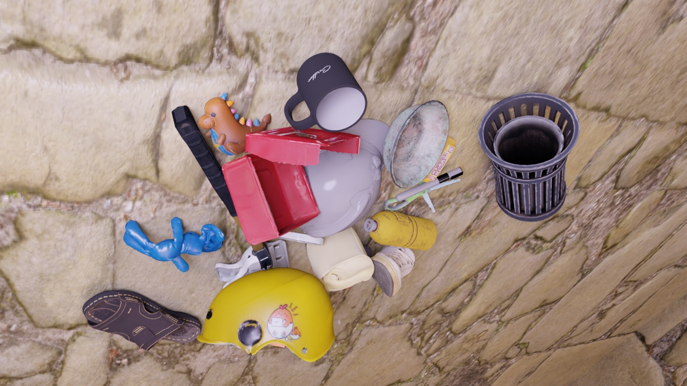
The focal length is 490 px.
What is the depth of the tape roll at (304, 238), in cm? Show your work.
Opposite edges: (281, 235), (323, 242)
Real size parallel to the image plane ≈ 8.1 cm
Size in pixels = √((323 − 281)² + (242 − 235)²) = 43 px
Depth = focal length × real size ÷ size in pixels = 490 × 8.1 ÷ 43 = 92.3 cm
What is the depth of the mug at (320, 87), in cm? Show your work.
Opposite edges: (284, 106), (367, 105)
Real size parallel to the image plane ≈ 11.7 cm
Size in pixels = √((367 − 284)² + (106 − 105)²) = 83 px
Depth = focal length × real size ÷ size in pixels = 490 × 11.7 ÷ 83 = 69.1 cm
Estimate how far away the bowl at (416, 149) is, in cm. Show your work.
Opposite edges: (437, 100), (399, 187)
Real size parallel to the image plane ≈ 16.2 cm
Size in pixels = √((437 − 399)² + (187 − 100)²) = 95 px
Depth = focal length × real size ÷ size in pixels = 490 × 16.2 ÷ 95 = 83.6 cm
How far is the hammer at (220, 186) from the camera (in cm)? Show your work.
Opposite edges: (176, 108), (267, 268)
Real size parallel to the image plane ≈ 29.3 cm
Size in pixels = √((267 − 176)² + (268 − 108)²) = 184 px
Depth = focal length × real size ÷ size in pixels = 490 × 29.3 ÷ 184 = 78.0 cm
